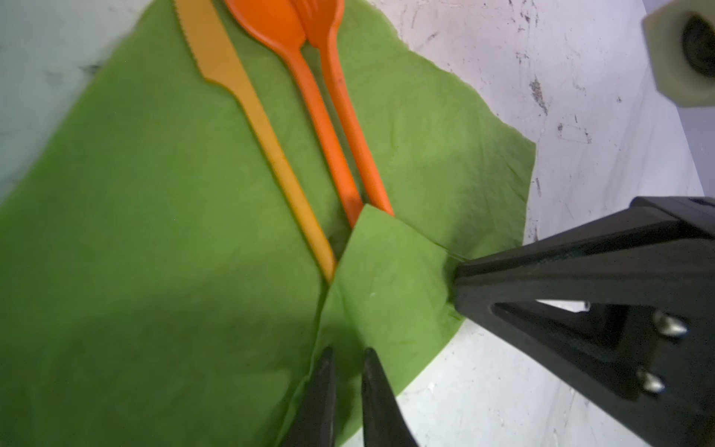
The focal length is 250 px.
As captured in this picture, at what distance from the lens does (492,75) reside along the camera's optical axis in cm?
17.2

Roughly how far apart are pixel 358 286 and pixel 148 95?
9.6 centimetres

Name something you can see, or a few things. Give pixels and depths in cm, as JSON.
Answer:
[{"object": "utensils", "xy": [323, 127], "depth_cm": 10.2}, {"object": "paper napkin", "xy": [155, 232], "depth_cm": 7.9}]

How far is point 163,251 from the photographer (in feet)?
0.26

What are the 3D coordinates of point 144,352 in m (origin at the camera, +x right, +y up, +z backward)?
(-0.062, -0.037, -0.075)

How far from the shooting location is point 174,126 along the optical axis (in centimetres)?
8.5

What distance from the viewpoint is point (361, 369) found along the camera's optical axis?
0.324 ft

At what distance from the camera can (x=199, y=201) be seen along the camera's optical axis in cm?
8.6

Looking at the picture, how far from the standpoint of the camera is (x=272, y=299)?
0.09 metres

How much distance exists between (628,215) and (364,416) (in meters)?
0.13

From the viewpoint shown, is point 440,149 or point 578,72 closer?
point 440,149

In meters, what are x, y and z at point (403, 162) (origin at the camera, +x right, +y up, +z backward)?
(0.026, 0.026, -0.122)

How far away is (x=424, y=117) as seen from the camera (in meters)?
0.13

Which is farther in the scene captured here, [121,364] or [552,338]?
[552,338]

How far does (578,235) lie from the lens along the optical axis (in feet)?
0.35

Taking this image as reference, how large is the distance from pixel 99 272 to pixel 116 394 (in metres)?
0.03

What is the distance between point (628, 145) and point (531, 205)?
0.20 m

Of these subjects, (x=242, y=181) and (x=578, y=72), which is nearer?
(x=242, y=181)
